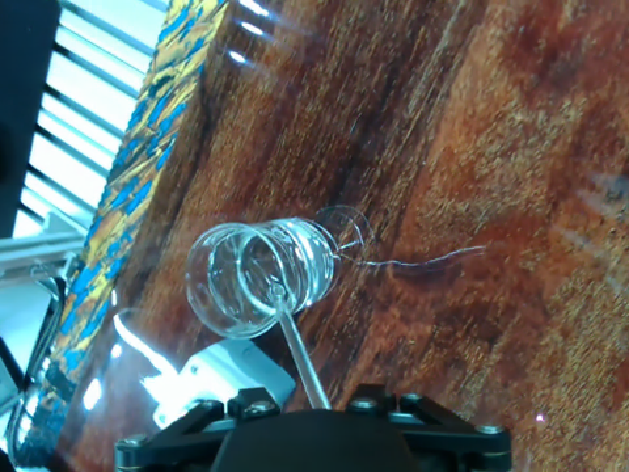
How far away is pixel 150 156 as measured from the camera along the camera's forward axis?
540 millimetres

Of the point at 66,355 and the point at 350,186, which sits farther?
the point at 66,355

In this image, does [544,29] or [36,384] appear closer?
[544,29]

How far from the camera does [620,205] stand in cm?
40.2

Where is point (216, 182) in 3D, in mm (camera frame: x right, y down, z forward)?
(-85, -46, 517)

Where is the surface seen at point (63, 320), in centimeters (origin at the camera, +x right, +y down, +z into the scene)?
(-24.7, 8.3, 58.5)

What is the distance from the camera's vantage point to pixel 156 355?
56.0cm

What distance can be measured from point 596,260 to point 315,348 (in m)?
0.228

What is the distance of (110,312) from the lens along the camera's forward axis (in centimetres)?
57.4

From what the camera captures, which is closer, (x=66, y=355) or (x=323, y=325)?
(x=323, y=325)

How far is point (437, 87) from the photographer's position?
17.29 inches

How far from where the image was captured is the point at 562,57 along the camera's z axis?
406 mm

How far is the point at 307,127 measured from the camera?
481 mm

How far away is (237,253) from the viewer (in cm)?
42.0

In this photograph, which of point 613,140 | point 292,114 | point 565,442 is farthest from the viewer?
point 292,114

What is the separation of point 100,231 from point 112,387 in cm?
15.7

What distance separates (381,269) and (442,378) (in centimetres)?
9.6

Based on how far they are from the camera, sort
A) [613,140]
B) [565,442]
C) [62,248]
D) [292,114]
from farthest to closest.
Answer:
[62,248], [292,114], [565,442], [613,140]

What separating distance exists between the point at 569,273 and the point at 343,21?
251 millimetres

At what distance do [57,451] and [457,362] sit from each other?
43.4 centimetres

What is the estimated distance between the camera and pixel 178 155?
529 millimetres

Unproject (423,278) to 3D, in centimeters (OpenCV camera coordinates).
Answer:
(8.5, 3.3, 45.7)

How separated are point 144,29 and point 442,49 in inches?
10.45
